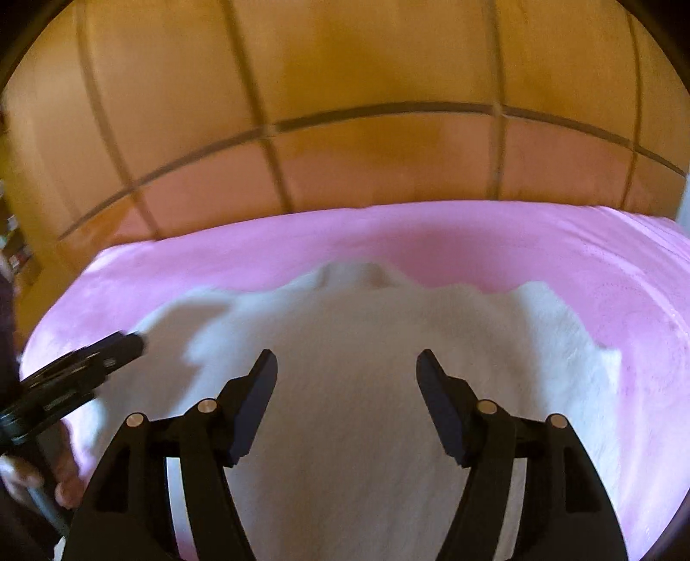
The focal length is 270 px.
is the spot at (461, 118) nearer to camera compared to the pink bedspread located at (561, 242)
No
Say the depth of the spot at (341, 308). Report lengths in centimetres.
The spot at (341, 308) sits about 23.4 centimetres away.
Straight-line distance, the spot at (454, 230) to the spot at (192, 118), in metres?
approx 0.468 metres
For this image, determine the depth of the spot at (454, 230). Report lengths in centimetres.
33.0 centimetres or so.
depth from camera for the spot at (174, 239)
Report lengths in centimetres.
About 46.0 centimetres.
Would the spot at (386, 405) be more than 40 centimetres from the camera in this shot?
No
